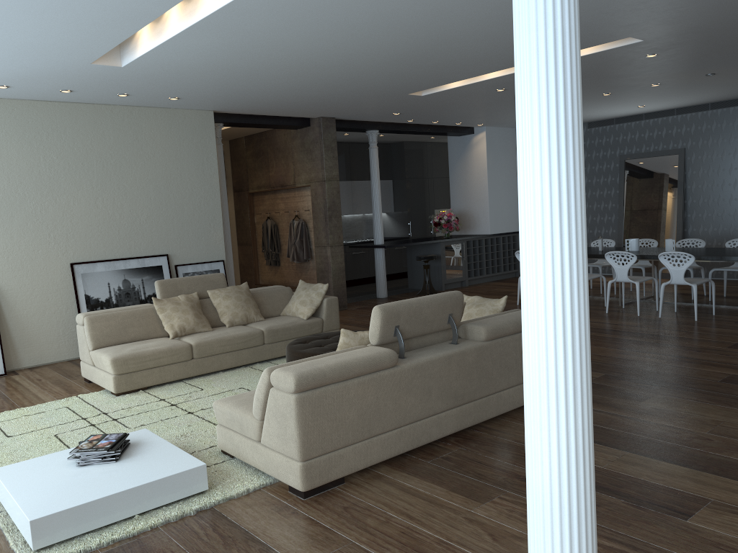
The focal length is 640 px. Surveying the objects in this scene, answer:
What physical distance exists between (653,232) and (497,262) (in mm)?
2896

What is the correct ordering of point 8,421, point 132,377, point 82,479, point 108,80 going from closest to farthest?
point 82,479 < point 8,421 < point 132,377 < point 108,80

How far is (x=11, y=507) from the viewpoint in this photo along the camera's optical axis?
3322 millimetres

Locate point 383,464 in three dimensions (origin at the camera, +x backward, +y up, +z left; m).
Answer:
(-3.89, -1.14, -0.09)

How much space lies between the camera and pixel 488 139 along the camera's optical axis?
1224 cm

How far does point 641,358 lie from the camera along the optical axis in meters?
6.02

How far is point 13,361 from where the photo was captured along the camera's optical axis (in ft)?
23.4

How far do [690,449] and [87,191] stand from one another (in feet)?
22.2

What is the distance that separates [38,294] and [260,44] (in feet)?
13.2

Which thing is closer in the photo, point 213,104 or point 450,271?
point 213,104

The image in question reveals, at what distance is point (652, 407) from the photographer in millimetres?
4607

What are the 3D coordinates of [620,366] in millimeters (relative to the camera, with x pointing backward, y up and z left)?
(-5786, -812, -2274)

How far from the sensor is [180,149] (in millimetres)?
8288

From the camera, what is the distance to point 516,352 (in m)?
4.59

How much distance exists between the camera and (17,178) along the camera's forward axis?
7.09m

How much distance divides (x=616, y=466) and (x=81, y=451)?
3.06 m

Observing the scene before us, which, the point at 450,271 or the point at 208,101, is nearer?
the point at 208,101

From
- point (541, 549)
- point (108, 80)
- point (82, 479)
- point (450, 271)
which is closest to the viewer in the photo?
point (541, 549)

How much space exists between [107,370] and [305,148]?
5.36 m

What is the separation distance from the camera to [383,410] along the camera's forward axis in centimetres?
379

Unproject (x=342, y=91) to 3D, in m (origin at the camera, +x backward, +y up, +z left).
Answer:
(-7.79, 2.25, 0.32)

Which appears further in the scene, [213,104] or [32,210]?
[213,104]

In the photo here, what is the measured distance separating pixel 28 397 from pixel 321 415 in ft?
12.5
